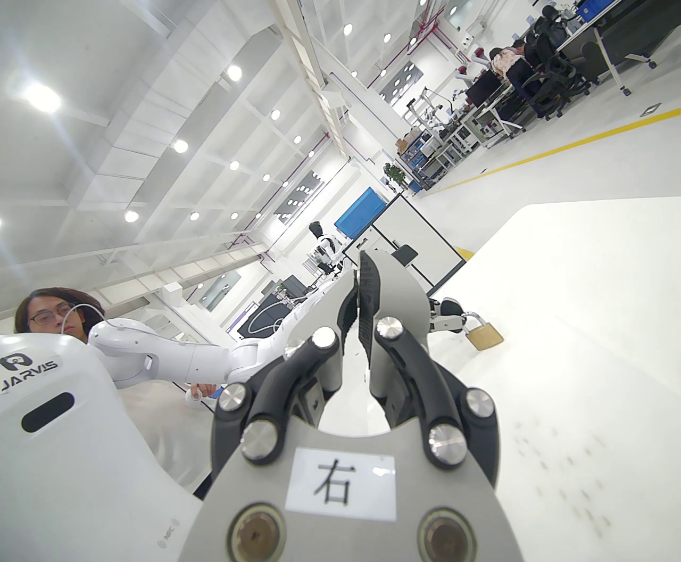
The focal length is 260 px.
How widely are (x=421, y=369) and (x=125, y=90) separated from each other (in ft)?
11.96

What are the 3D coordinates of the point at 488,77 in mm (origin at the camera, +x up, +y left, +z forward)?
(2701, -2081, 3508)

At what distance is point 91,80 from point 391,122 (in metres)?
4.05

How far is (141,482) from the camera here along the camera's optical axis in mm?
322

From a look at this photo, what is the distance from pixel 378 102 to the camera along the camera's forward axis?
4.32 m

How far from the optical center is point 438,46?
5233mm

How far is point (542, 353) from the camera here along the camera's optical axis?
0.963ft

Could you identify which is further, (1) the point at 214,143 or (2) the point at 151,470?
(1) the point at 214,143

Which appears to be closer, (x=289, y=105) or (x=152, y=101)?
(x=152, y=101)

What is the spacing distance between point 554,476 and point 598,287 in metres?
0.22

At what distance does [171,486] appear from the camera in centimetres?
36.7

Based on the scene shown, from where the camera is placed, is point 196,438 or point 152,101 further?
point 152,101

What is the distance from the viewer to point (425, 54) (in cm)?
534.6

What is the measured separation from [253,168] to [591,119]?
4.99 metres

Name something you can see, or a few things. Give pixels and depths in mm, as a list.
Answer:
- padlock (484, 333): 373 mm

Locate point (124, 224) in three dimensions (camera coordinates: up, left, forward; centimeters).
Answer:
(58.8, 310.3, 342.8)

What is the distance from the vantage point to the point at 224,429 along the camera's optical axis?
62 millimetres

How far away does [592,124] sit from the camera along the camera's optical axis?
2012 millimetres
